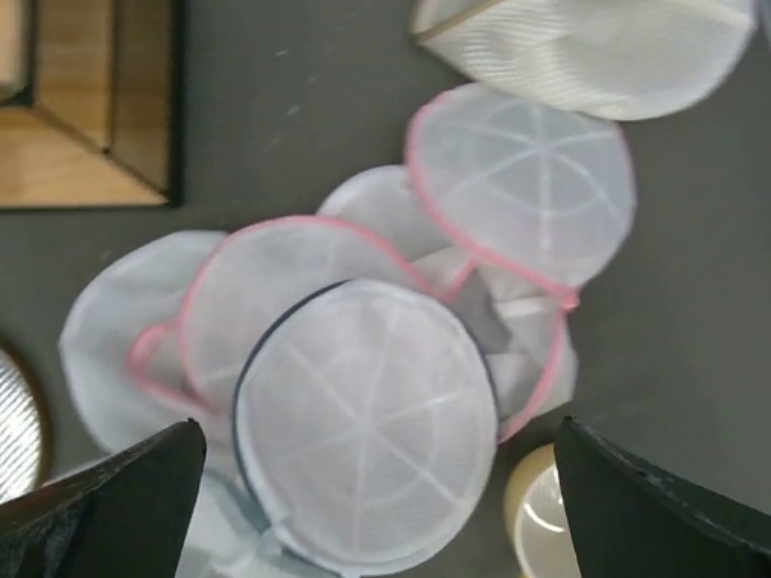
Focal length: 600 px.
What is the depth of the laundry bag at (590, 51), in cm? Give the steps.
Actual size ~ 19.7 cm
Opposite edges: (431, 51), (742, 51)
Size in the image = 742 - 431 = 311 px
Distance = focal length * actual size / size in the image = 600 * 19.7 / 311 = 38.0 cm
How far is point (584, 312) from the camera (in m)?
0.393
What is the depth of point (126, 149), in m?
0.403
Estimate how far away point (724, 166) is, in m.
0.391
